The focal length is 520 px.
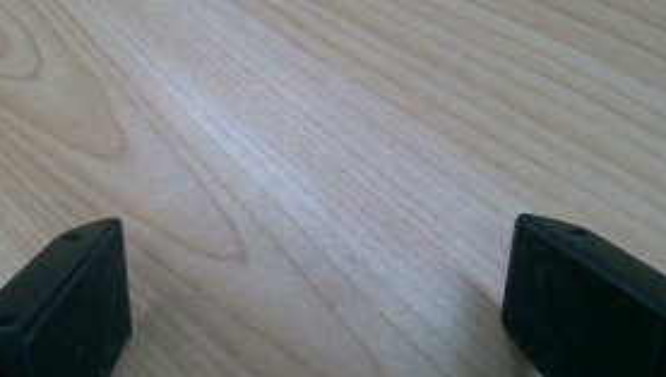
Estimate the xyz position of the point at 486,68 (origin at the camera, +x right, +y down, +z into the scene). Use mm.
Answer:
(42, -33, 153)

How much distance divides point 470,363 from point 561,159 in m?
0.060

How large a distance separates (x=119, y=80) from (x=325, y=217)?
0.068 metres

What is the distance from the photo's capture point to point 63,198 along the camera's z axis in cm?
11.6

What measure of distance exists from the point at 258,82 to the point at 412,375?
0.273 ft

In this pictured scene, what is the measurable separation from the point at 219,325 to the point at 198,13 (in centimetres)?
9.5

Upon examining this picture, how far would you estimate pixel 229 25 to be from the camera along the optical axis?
0.497 ft

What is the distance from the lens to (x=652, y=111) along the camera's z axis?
15.0 centimetres

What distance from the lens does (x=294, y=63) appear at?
0.479 feet

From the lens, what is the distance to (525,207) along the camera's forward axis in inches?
5.11

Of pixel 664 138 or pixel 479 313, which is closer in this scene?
pixel 479 313

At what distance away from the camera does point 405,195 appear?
128mm

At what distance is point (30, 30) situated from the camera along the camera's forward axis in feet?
0.468

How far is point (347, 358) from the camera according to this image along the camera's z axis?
106mm

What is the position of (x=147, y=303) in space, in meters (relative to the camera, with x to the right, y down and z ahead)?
(-0.039, 0.024, 0.106)

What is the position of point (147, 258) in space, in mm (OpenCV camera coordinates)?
(-41, 15, 111)

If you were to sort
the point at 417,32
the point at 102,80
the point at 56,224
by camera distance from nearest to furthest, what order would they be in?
the point at 56,224, the point at 102,80, the point at 417,32

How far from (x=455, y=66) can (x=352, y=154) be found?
4.4 centimetres

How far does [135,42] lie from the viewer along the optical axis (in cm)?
14.4

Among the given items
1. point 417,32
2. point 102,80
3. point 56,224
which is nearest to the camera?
point 56,224

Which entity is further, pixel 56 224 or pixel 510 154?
pixel 510 154

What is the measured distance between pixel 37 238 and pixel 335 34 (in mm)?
97

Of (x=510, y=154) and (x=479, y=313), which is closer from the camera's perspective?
(x=479, y=313)
